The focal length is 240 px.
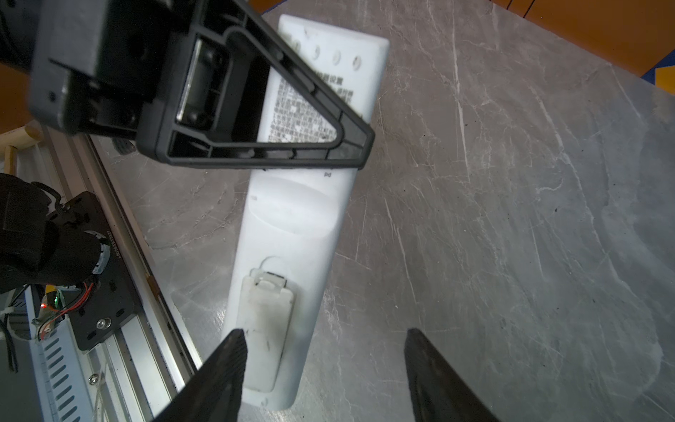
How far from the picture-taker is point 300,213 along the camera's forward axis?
0.361 ft

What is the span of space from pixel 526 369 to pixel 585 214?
0.192 meters

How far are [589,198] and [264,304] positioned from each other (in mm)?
406

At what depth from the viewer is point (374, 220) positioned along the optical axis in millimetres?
313

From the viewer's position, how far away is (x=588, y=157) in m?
0.334

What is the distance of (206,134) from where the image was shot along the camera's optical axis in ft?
0.295

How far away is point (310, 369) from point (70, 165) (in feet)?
1.543

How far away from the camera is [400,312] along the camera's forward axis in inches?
10.80

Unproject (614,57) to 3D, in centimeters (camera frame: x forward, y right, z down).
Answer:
(40.0, 44.8, -23.3)

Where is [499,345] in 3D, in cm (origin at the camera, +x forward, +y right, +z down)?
(26.0, 16.8, 13.1)

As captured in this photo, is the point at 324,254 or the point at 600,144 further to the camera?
the point at 600,144

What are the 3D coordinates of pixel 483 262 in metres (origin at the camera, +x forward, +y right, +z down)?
(0.290, 0.171, 0.056)

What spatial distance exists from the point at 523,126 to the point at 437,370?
1.315 feet

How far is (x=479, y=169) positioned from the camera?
33.3 cm

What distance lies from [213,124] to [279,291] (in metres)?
0.075

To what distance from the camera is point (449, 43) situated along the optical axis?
1.387ft

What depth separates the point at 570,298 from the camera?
0.274 m

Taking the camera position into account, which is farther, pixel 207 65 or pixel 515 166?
pixel 515 166

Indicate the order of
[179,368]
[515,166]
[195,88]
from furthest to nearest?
[515,166] → [179,368] → [195,88]

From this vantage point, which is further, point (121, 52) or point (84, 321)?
point (84, 321)

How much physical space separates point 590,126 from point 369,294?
387 millimetres

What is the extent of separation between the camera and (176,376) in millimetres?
262

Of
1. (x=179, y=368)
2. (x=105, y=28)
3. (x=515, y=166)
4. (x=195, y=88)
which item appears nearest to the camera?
(x=105, y=28)
